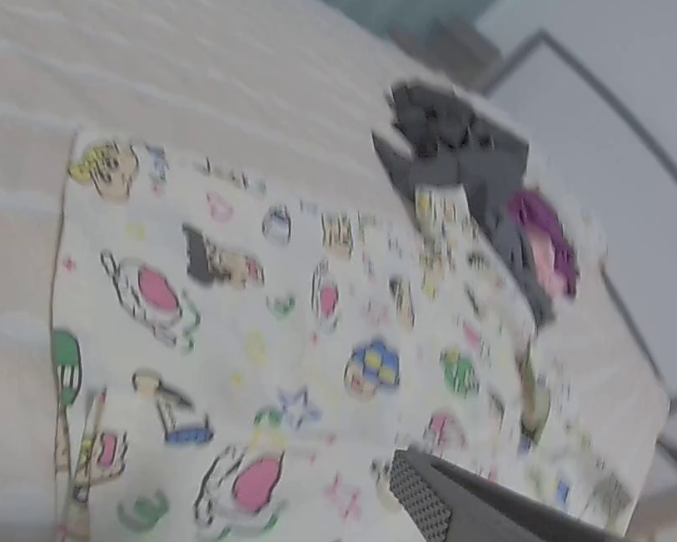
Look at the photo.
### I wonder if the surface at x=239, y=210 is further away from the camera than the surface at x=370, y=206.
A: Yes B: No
B

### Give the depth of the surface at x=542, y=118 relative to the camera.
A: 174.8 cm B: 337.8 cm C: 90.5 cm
A

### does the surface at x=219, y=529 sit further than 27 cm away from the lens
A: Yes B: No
B

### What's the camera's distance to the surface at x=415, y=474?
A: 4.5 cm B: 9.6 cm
B

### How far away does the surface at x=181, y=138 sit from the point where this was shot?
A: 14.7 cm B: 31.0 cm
B

